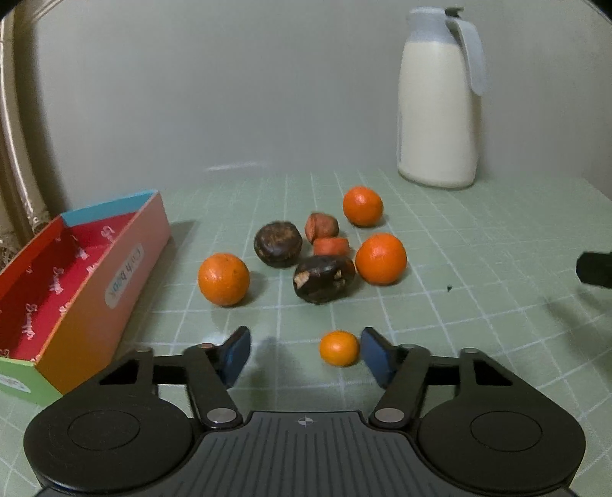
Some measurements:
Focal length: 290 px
What's the camera depth reading for the point at (333, 192)? Measure in m. No need to be exact.
=> 0.37
does the point at (313, 348) sit further than 0.08 meters away from the lens
=> Yes.
what depth is the point at (500, 258) at
Measure in m. No need to be exact.
=> 0.22
Need to know how much deeper the point at (190, 319) is than the point at (495, 395). Measure in m. No need to be exact.
=> 0.14
Please identify which of the point at (146, 274) and the point at (460, 347) is nearest the camera.
=> point at (460, 347)
So how far is the point at (495, 395) from the point at (190, 319)? Measure in m. No need to be exact.
=> 0.19
